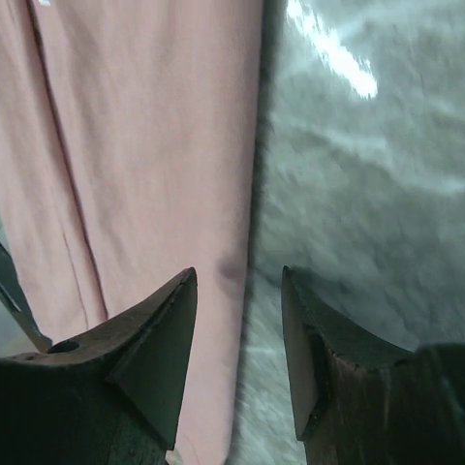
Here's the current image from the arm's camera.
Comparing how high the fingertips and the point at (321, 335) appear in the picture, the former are higher.
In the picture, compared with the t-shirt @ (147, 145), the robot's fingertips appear lower.
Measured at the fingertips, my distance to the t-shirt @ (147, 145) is 2.8 inches.
